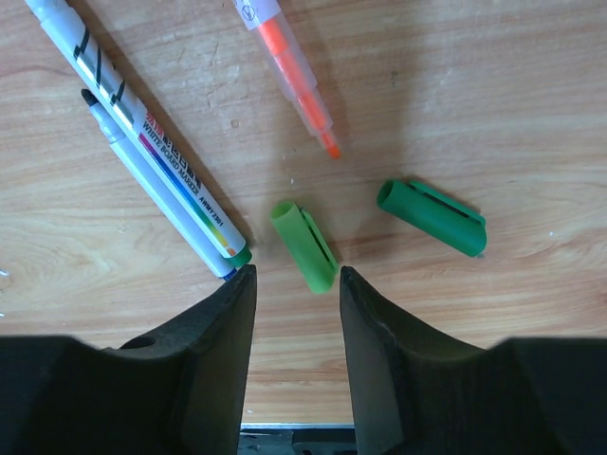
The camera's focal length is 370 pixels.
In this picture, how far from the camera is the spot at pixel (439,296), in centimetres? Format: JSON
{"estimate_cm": 16.4}
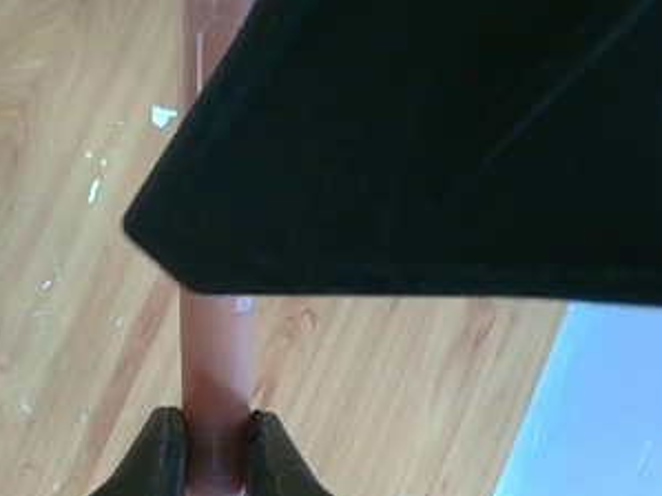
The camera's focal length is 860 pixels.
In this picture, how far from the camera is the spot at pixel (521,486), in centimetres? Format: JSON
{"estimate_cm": 71.4}
